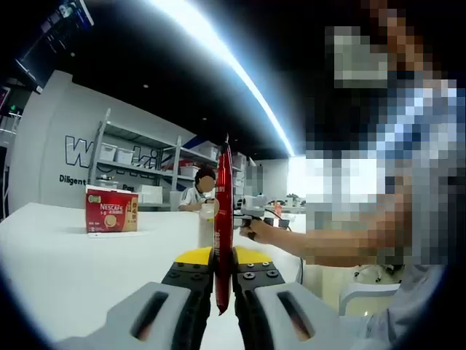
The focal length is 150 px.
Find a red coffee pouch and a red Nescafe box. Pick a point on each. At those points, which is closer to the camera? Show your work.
Red coffee pouch: pixel (223, 226), depth ≈ 9.8 cm
Red Nescafe box: pixel (111, 211), depth ≈ 47.8 cm
Compare the depths: 9.8 < 47.8
Answer: red coffee pouch
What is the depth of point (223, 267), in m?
0.093
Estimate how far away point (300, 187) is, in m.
4.475
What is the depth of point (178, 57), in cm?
162.9
